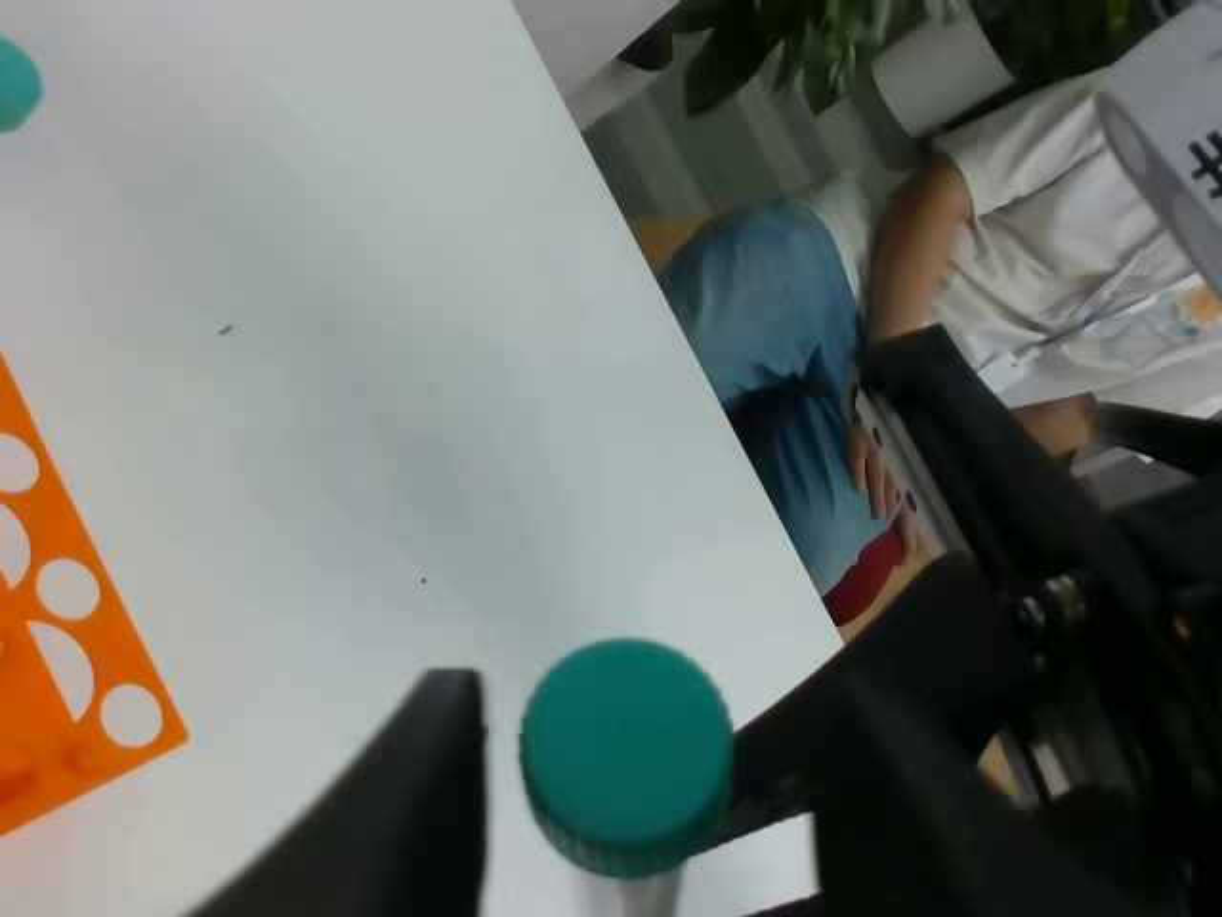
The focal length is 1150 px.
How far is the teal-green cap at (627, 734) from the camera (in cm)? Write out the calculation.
Real span ≈ 2.2 cm
Edges: (627, 639), (627, 879)
Apparent span = 879 − 639 = 240 px
Distance from the camera = focal length × real span / apparent span = 1150 × 2.2 / 240 = 10.5 cm
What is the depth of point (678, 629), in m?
0.548
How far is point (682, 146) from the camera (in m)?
2.104
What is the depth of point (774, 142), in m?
2.439
